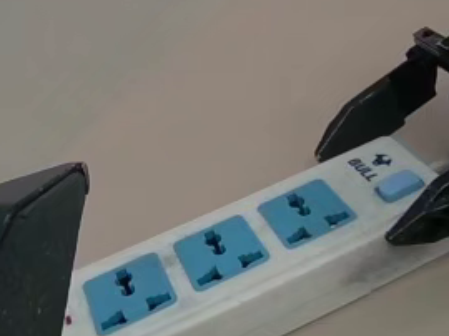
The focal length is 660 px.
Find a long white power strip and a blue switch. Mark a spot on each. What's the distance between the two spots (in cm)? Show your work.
Long white power strip: pixel (202, 293), depth ≈ 25.5 cm
Blue switch: pixel (401, 183), depth ≈ 28.4 cm
Gap across the image ≈ 9.4 cm
Depth gap = 28.4 - 25.5 = 2.9 cm
Total distance = √(gap across the image² + depth gap²) = √(9.4² + 2.9²) = 9.8 cm
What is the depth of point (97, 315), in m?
0.254
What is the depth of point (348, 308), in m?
0.277
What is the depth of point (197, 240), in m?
0.279
